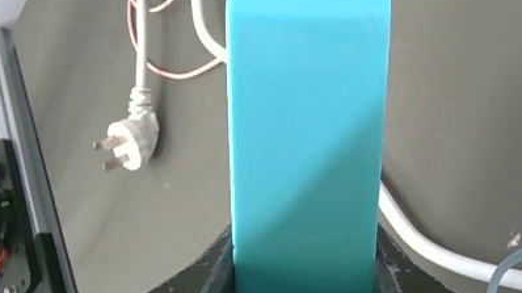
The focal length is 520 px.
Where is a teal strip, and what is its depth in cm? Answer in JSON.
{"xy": [306, 107], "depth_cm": 9.8}
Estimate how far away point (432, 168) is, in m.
0.221
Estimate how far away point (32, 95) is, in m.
0.554
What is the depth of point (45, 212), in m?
0.474
